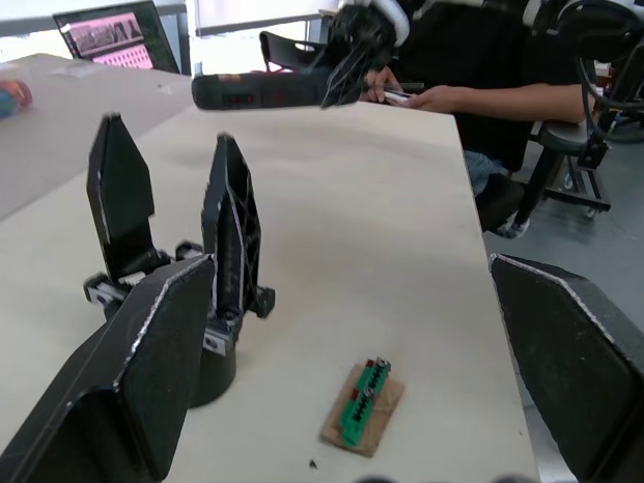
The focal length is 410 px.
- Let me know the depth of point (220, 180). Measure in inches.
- 5.8 in.
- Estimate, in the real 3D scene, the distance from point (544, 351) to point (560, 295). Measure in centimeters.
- 1.2 cm.
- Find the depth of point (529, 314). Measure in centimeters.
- 8.4 cm.
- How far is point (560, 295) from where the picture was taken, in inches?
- 2.9 in.
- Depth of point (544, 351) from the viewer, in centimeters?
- 7.8 cm.
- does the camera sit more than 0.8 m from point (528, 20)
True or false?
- False.
